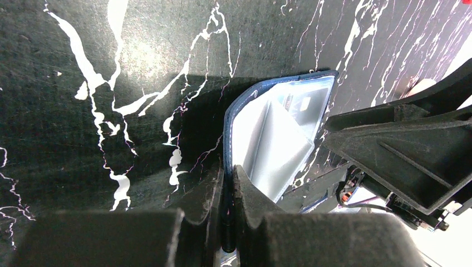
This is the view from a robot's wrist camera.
the card holder at (278,130) separation from fingertips	0.05 m
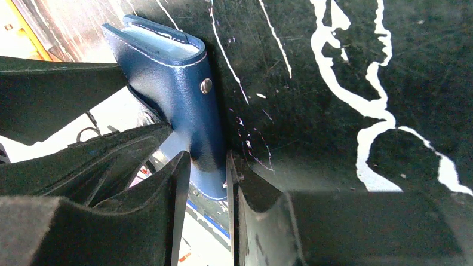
the holder at (169,69) separation from fingertips	0.06 m
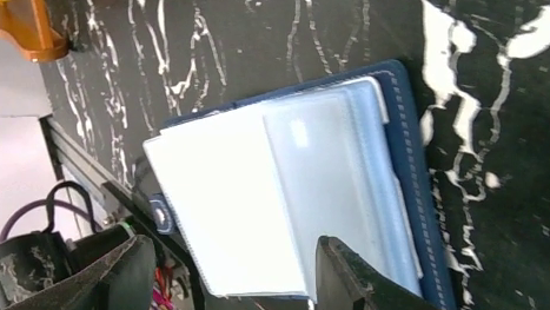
the navy card holder at (412,170) separation from fingertips	0.07 m
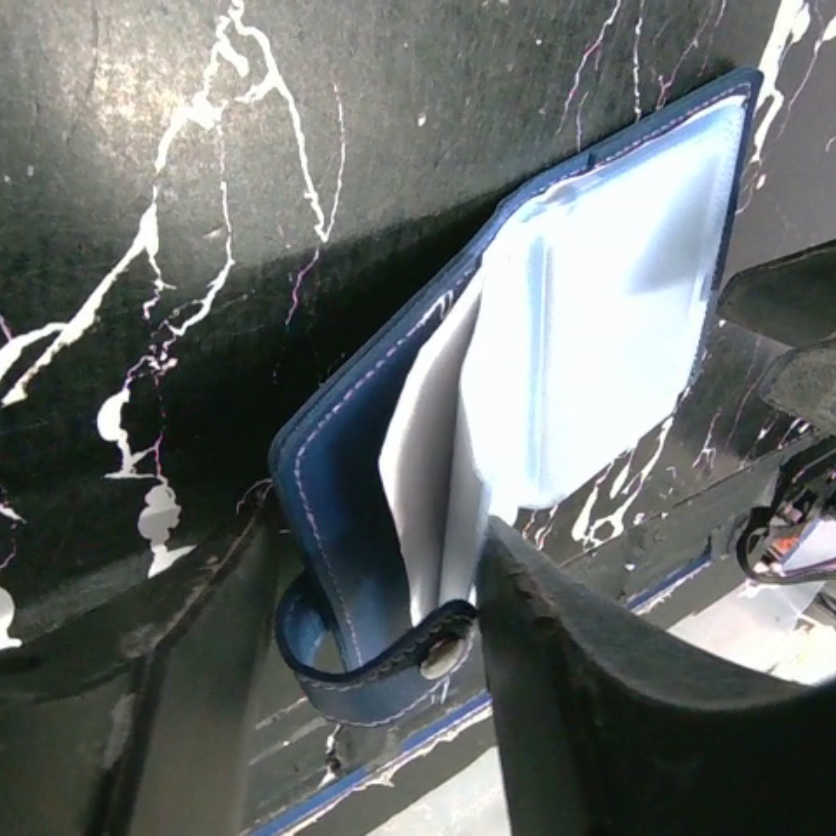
the card holder at (580,330) separation from fingertips	0.07 m
